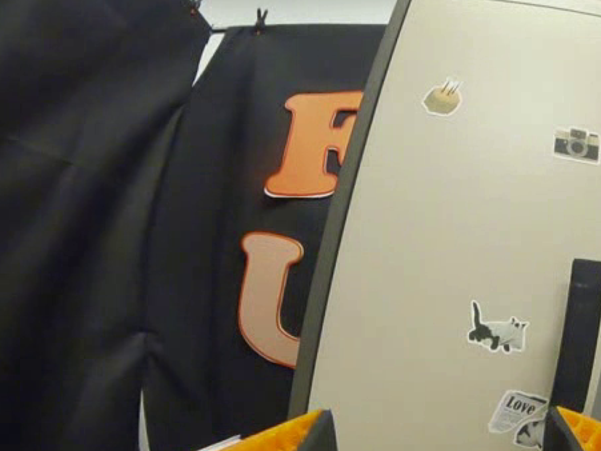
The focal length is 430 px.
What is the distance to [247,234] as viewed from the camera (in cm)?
104.2

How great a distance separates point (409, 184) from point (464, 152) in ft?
0.209

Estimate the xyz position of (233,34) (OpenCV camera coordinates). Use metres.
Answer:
(-0.253, -0.663, 1.225)

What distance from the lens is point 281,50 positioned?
45.88 inches

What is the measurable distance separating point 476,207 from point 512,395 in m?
0.197

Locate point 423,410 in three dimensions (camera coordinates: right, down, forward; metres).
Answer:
(0.096, 0.187, 0.334)

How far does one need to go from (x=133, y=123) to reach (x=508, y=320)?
928mm

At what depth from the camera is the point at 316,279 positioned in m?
0.392

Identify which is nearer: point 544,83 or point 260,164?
point 544,83

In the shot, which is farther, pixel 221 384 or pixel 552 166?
pixel 221 384

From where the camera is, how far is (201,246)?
1059 mm

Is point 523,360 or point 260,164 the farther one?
point 260,164

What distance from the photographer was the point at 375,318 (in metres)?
0.366

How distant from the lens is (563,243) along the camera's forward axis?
0.322 m

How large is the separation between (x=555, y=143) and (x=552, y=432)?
0.329 meters

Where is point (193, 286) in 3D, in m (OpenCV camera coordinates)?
(-0.273, 0.168, 1.039)

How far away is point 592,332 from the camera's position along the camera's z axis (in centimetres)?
26.7

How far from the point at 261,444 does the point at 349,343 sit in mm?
255

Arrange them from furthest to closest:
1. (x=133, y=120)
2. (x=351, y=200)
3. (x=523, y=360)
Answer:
(x=133, y=120) → (x=351, y=200) → (x=523, y=360)

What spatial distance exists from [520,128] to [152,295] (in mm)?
914

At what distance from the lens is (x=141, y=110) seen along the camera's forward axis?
38.08 inches

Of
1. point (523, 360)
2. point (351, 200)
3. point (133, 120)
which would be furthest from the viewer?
point (133, 120)

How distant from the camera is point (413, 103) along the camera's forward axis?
40.5cm
